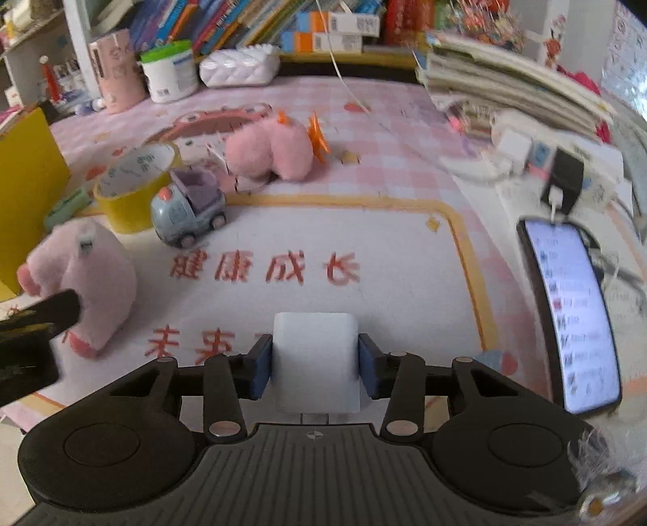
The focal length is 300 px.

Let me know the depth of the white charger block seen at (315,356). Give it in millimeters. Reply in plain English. I'd estimate 127 mm.
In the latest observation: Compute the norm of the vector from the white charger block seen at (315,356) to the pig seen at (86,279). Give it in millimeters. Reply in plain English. Just about 133 mm.
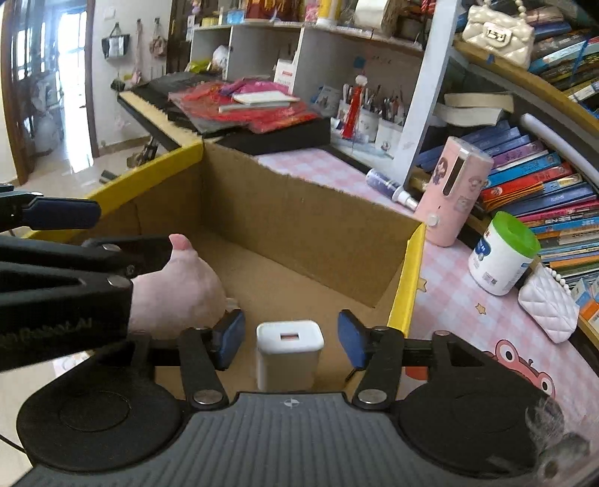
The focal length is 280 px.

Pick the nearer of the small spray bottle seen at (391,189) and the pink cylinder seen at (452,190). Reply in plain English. The pink cylinder, by the look of it.
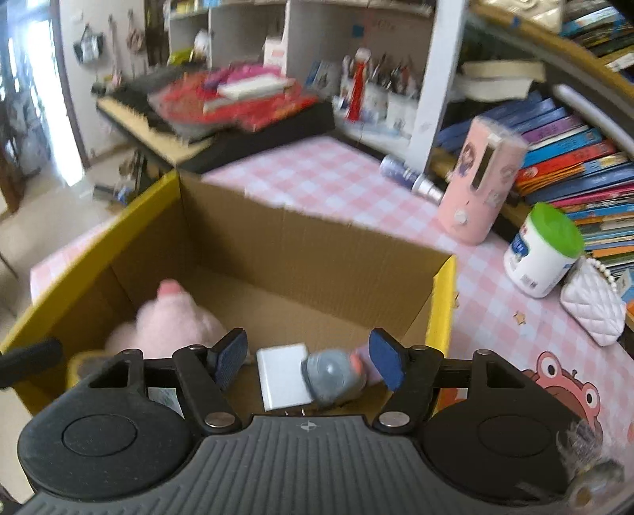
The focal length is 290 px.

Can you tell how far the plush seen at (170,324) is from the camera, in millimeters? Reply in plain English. The camera is 183 mm from the plush seen at (170,324).
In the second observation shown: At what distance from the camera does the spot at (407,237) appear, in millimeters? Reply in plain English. Maybe 227 mm.
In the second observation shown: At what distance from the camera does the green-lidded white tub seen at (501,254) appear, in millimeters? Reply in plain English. The green-lidded white tub seen at (501,254) sits about 309 mm away.
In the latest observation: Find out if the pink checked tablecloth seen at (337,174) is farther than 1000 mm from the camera nope
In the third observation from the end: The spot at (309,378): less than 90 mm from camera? nope
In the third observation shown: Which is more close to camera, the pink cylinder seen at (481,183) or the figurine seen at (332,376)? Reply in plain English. It looks like the figurine is nearer.
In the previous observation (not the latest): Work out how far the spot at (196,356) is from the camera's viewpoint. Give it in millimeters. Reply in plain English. Approximately 74 mm.
